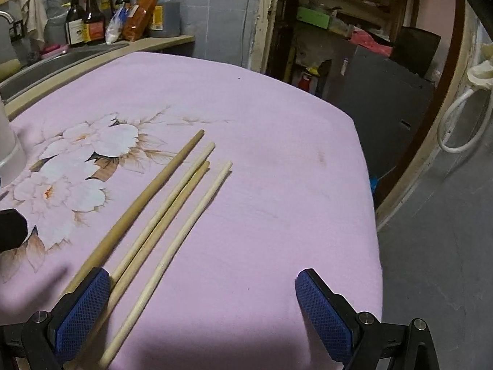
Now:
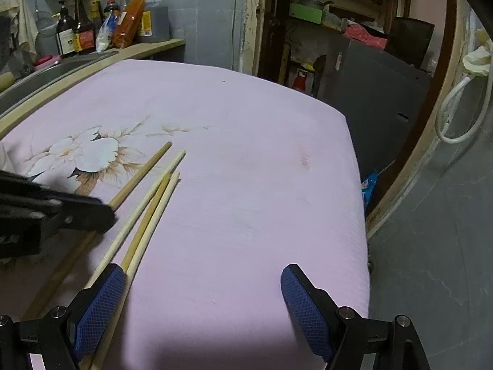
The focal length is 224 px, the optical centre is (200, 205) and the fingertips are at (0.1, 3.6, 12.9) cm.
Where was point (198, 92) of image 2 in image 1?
[215, 88]
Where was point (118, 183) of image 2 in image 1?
[140, 168]
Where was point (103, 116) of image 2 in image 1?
[119, 104]
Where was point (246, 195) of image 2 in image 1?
[268, 188]
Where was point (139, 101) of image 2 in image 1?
[156, 91]
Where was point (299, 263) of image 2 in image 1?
[315, 267]
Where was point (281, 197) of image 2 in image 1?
[300, 192]
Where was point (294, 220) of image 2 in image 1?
[313, 217]
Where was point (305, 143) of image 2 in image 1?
[321, 142]
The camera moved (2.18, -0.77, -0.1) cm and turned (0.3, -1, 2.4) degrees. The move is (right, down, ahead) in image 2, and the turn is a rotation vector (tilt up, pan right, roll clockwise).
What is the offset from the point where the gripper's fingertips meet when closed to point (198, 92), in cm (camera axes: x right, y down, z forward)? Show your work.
Same point in image 1: (215, 88)
Lens distortion: too large to triangulate
Depth by eye: about 27.6 cm
Right of the camera: about -0.3 cm
Down from the camera: about -15.2 cm
From the fingertips = (right, down, depth) - fingertips = (-0.3, -15.2, 27.6) - (0.1, 3.6, 12.9) = (-0.4, -18.8, 14.7) cm
Between the fingers? no
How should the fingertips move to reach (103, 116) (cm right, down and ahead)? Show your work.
Same point in image 1: (119, 104)
Lens distortion: too large to triangulate
Depth by eye: about 24.3 cm
Right of the camera: about -12.1 cm
Down from the camera: about -11.0 cm
From the fingertips = (right, down, depth) - fingertips = (-12.1, -11.0, 24.3) - (0.1, 3.6, 12.9) = (-12.2, -14.6, 11.4) cm
Between the fingers? no
